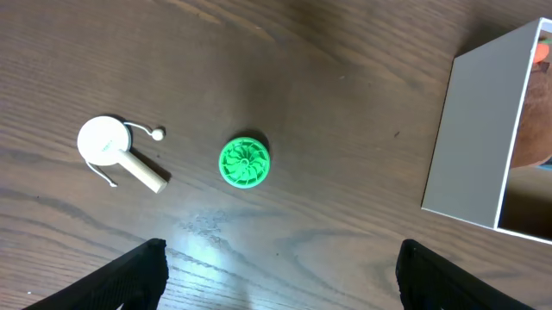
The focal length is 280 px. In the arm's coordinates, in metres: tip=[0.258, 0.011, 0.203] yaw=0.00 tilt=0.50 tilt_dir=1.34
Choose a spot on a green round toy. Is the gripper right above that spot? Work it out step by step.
Green round toy: at (244, 160)
Spot straight below the gripper: (252, 192)
Error right in the picture ≈ -0.010 m
Error up in the picture ≈ 0.034 m
Picture right, in the arm's axes = (cos(yaw), sin(yaw)) = (cos(0.00), sin(0.00)) = (1.000, 0.000)
Picture up, in the arm's axes = (-sin(yaw), cos(yaw)) = (0.000, 1.000)
Move = error right · picture right + error up · picture up = -0.010 · (1.000, 0.000) + 0.034 · (0.000, 1.000) = (-0.010, 0.034) m
Goal = tip + move = (0.258, 0.011) + (-0.010, 0.034) = (0.248, 0.045) m
Length of the move = √((-0.010)² + 0.034²) = 0.035 m
Lined up (within 0.02 m)? 0.035 ≥ 0.02, so no
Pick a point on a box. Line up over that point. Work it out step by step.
Box: at (492, 69)
Spot straight below the gripper: (252, 192)
Error right in the picture ≈ 0.232 m
Error up in the picture ≈ 0.126 m
Picture right, in the arm's axes = (cos(yaw), sin(yaw)) = (cos(0.00), sin(0.00)) = (1.000, 0.000)
Picture up, in the arm's axes = (-sin(yaw), cos(yaw)) = (0.000, 1.000)
Move = error right · picture right + error up · picture up = 0.232 · (1.000, 0.000) + 0.126 · (0.000, 1.000) = (0.232, 0.126) m
Goal = tip + move = (0.258, 0.011) + (0.232, 0.126) = (0.490, 0.137) m
Length of the move = √(0.232² + 0.126²) = 0.264 m
Lined up already (within 0.02 m)? 0.264 ≥ 0.02, so no
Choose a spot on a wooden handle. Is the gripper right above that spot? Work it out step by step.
Wooden handle: at (129, 162)
Spot straight below the gripper: (252, 192)
Error right in the picture ≈ -0.125 m
Error up in the picture ≈ 0.032 m
Picture right, in the arm's axes = (cos(yaw), sin(yaw)) = (cos(0.00), sin(0.00)) = (1.000, 0.000)
Picture up, in the arm's axes = (-sin(yaw), cos(yaw)) = (0.000, 1.000)
Move = error right · picture right + error up · picture up = -0.125 · (1.000, 0.000) + 0.032 · (0.000, 1.000) = (-0.125, 0.032) m
Goal = tip + move = (0.258, 0.011) + (-0.125, 0.032) = (0.133, 0.043) m
Length of the move = √((-0.125)² + 0.032²) = 0.129 m
Lined up (within 0.02 m)? 0.129 ≥ 0.02, so no
